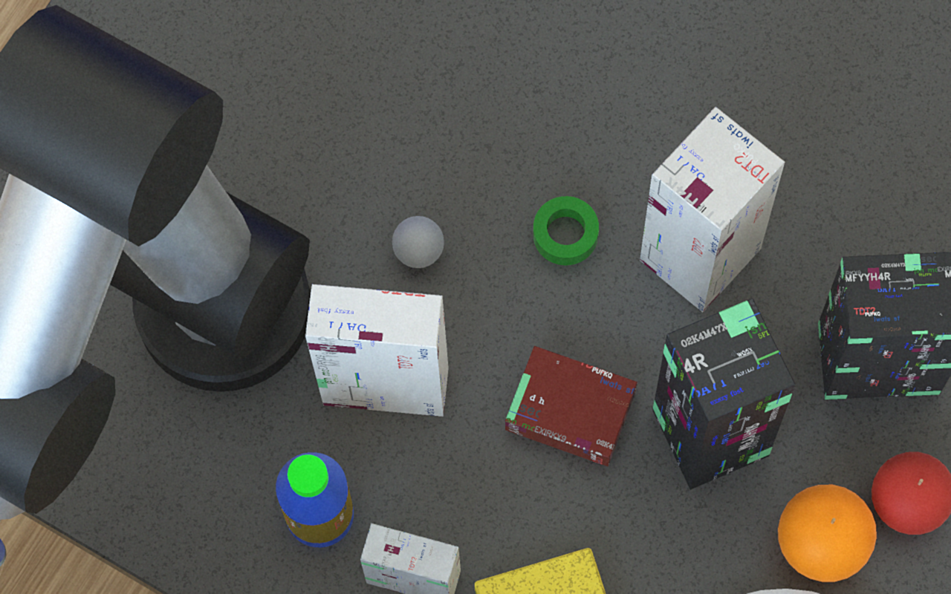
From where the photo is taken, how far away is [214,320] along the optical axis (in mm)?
1930

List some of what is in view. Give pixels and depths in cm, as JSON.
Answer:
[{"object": "box", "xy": [887, 327], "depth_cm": 190.4}]

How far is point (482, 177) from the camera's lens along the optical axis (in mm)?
2125

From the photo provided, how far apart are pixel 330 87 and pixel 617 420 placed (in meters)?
0.386

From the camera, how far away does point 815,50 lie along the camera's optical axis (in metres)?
2.158

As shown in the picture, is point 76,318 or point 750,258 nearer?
point 76,318

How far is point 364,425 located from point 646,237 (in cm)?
27.5

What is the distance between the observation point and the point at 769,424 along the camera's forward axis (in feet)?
6.353

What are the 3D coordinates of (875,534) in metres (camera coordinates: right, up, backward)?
(0.313, -0.186, -1.977)

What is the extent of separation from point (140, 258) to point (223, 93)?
0.389 meters

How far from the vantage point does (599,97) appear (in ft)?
7.044

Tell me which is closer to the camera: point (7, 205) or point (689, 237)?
point (7, 205)

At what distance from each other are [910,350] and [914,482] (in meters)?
0.109

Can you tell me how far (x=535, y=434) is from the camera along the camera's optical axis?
2.033m

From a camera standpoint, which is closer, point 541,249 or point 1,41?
point 541,249

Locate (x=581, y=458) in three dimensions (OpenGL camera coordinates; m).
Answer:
(0.086, -0.131, -2.046)

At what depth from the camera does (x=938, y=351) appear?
1.945 meters

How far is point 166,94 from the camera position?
5.112ft
